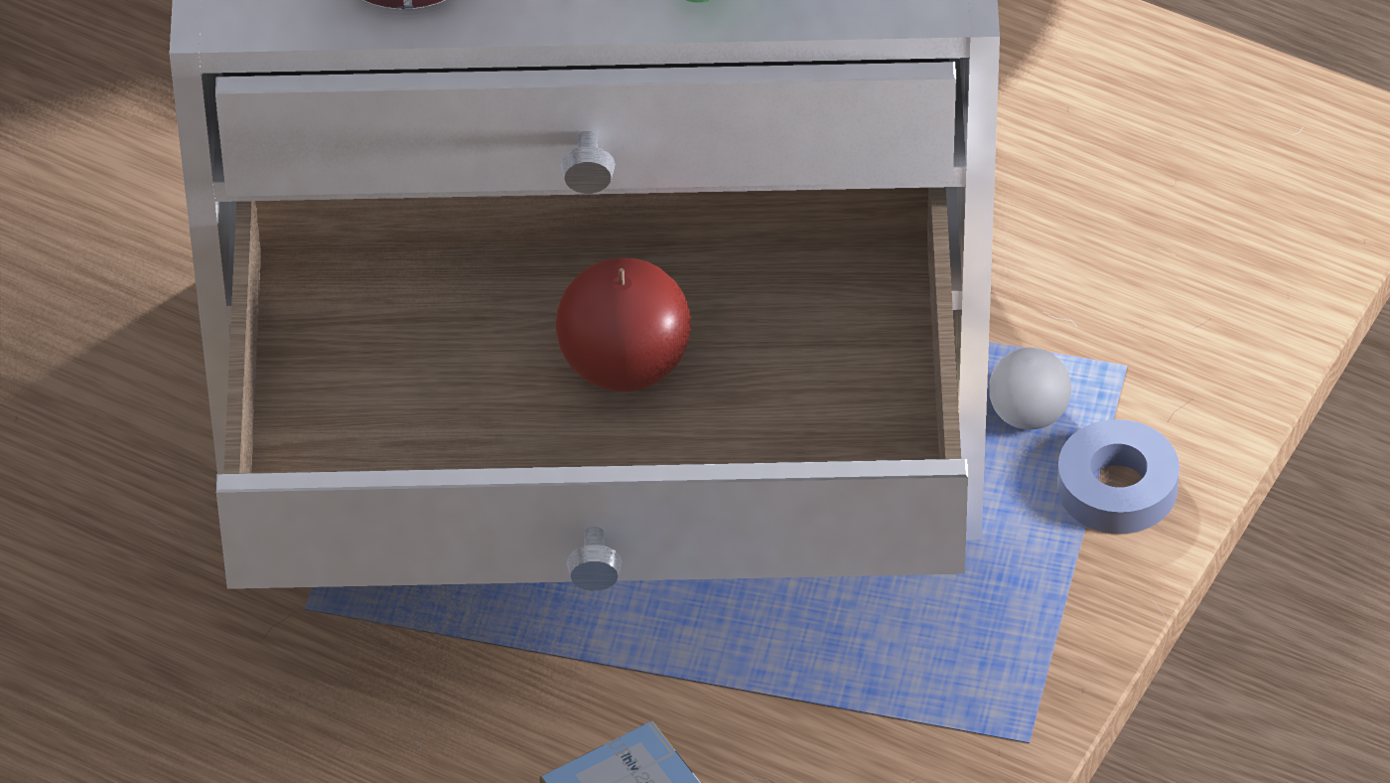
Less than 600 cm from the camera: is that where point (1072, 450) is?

yes

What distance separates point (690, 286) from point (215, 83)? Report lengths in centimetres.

29 cm

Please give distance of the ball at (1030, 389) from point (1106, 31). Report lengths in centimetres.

33 cm

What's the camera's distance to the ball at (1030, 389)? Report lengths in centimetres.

337 cm

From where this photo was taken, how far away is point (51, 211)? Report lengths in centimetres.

352 cm

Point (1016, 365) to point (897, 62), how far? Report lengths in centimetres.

27 cm

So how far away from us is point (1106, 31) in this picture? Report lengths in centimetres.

360 cm

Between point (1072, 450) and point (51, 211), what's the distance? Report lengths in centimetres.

62 cm

